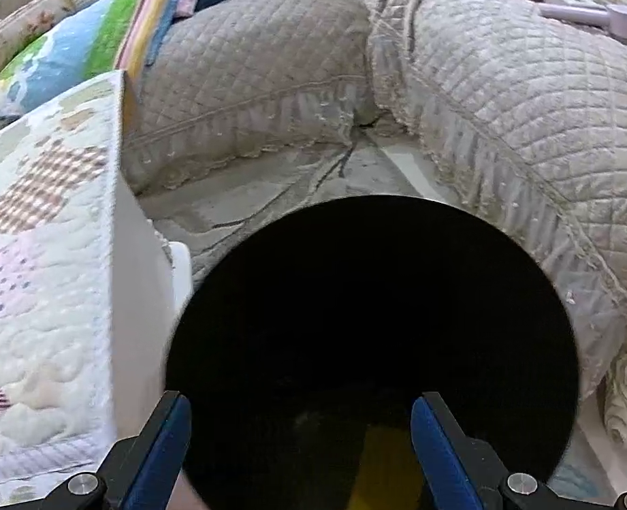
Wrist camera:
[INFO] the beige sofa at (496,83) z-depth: 0.598 meters.
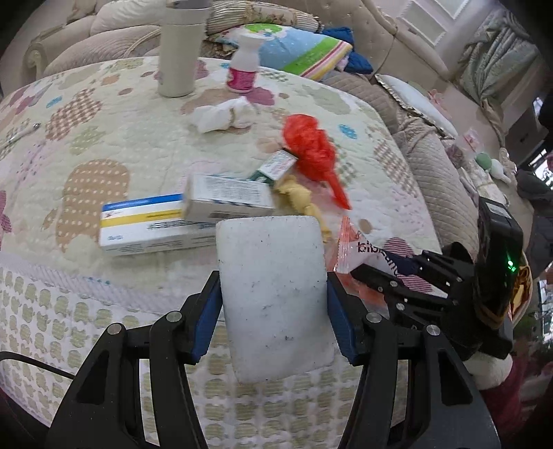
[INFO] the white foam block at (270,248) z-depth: 0.108 meters.
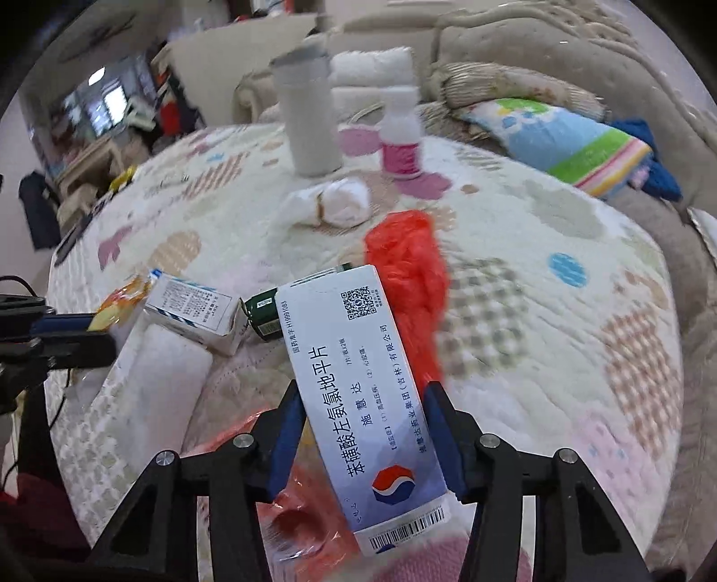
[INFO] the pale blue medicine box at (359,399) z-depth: 0.098 meters.
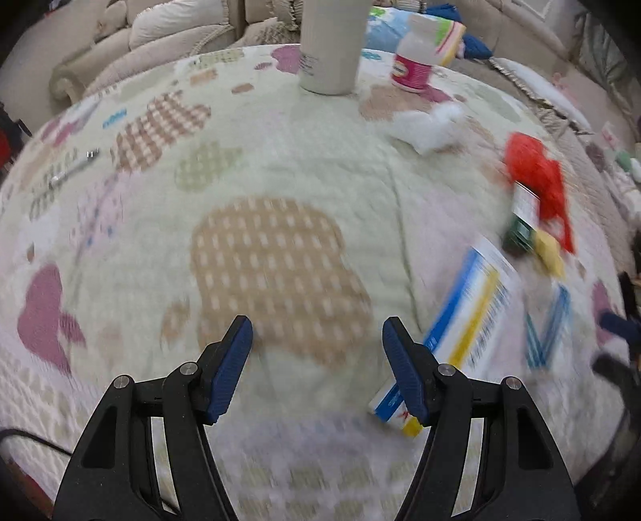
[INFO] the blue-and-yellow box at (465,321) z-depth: 0.109 meters.
